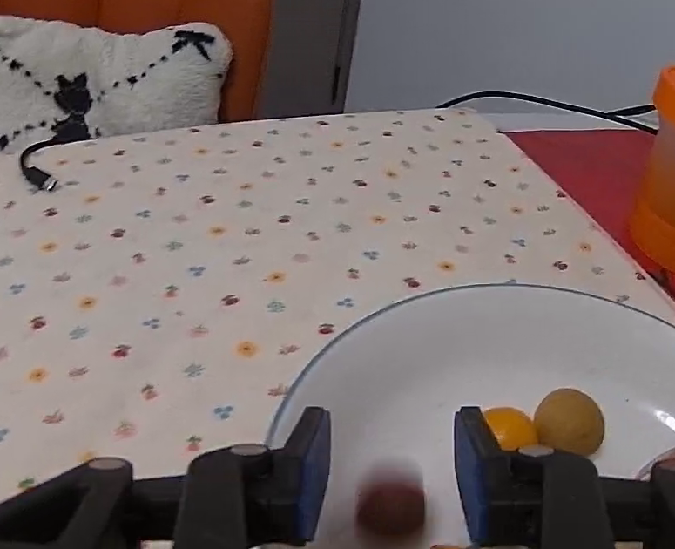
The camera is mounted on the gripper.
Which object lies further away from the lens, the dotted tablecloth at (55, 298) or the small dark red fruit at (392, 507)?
the dotted tablecloth
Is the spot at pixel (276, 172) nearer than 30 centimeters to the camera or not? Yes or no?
no
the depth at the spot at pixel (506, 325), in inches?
9.5 inches
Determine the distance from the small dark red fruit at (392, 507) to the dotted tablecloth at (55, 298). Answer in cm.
16.9 centimeters
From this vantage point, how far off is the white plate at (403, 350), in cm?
22.4 centimeters
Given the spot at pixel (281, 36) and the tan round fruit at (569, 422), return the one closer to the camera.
the tan round fruit at (569, 422)
